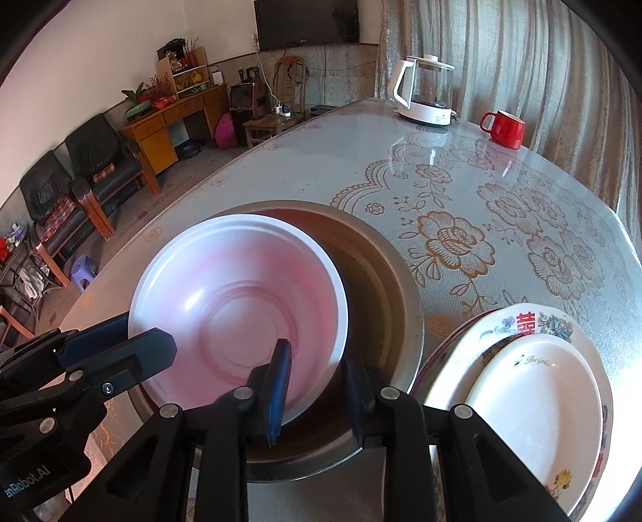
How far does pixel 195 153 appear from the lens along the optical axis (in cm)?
228.5

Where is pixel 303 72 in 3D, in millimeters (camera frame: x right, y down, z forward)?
(-101, -1748, 1531)

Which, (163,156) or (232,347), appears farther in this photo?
(163,156)

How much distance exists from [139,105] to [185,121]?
0.755 meters

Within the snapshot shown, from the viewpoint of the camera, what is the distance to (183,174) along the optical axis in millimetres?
2081

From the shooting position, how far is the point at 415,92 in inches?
15.62

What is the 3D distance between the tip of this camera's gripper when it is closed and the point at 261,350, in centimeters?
4.0

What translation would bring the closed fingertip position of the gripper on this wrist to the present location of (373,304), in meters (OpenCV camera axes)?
(0.033, -0.023, 0.012)

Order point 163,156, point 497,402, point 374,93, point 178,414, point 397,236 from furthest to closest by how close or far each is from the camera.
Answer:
point 163,156 > point 374,93 > point 397,236 > point 497,402 > point 178,414

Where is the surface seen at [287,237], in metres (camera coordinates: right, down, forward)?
(-0.015, -0.024, 0.135)

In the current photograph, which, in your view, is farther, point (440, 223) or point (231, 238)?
point (440, 223)

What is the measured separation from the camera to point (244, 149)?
7.390ft

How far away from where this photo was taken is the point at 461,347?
0.114m

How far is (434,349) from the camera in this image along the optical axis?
0.156 metres

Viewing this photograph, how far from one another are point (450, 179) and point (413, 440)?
1.133 ft

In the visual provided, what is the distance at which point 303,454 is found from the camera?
80 millimetres

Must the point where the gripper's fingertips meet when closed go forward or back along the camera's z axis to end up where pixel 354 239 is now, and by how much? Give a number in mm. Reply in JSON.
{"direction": "forward", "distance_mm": 27}

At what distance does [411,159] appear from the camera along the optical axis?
326 mm

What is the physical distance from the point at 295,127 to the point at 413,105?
0.890ft

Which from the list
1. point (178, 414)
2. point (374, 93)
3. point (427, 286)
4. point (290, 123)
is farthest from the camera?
point (290, 123)

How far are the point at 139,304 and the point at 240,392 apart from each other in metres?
0.083

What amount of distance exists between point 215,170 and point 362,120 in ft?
6.637

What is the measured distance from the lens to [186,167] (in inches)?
85.44

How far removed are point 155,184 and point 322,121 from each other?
229.7 centimetres

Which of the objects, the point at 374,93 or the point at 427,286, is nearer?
the point at 427,286

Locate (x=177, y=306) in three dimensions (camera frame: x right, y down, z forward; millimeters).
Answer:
(-86, 16, 136)

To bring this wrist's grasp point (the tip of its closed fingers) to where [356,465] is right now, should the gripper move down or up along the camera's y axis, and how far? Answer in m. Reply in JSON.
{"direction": "down", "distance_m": 0.073}
